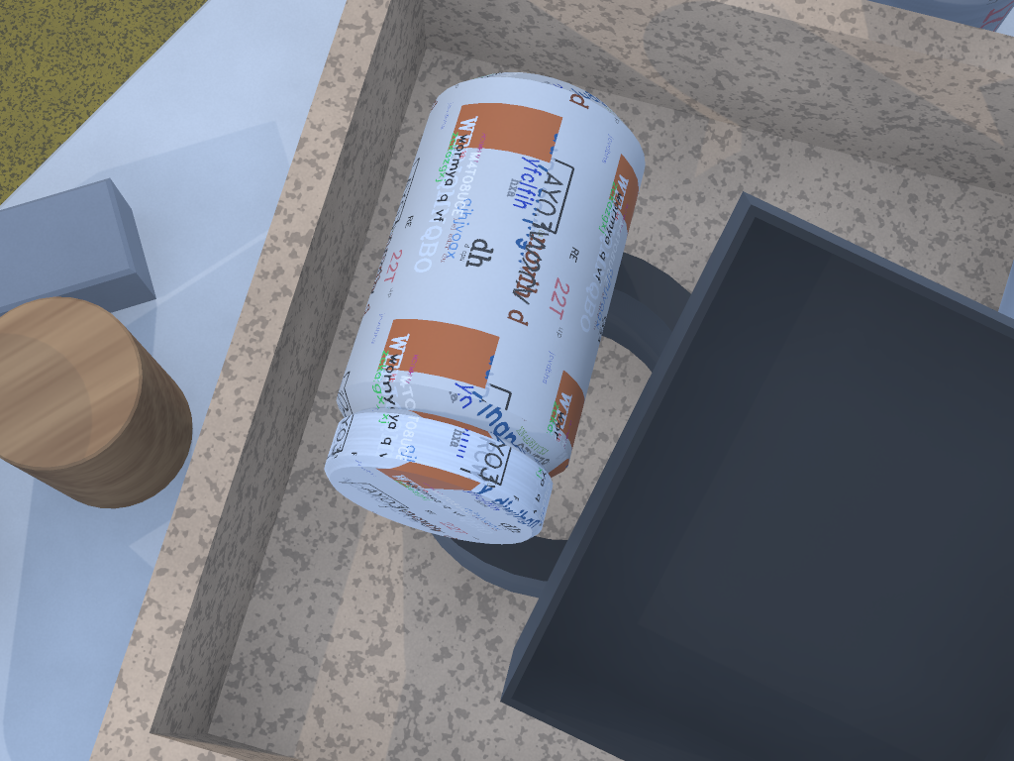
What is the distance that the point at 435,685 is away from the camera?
415 millimetres

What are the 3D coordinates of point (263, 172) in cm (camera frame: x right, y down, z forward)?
(-8.2, -7.0, 45.9)

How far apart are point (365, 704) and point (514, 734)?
0.150 ft

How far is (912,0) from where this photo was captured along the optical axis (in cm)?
40.2

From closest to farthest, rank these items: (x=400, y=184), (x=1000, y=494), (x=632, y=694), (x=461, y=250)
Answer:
(x=461, y=250), (x=1000, y=494), (x=632, y=694), (x=400, y=184)

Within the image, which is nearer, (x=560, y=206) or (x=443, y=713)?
(x=560, y=206)

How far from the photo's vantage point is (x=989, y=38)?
391 mm

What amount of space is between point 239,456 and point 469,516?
0.216 feet

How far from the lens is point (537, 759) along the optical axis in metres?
0.410

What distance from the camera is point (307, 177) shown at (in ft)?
1.242

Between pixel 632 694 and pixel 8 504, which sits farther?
pixel 8 504

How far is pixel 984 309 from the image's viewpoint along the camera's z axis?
33.1 cm

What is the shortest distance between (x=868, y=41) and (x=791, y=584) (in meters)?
0.156

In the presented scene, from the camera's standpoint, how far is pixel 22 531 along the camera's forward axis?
0.428 metres

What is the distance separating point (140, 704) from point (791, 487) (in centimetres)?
17.6

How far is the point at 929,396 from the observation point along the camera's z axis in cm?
35.0

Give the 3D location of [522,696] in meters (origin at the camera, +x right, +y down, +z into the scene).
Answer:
(0.004, 0.081, 0.352)
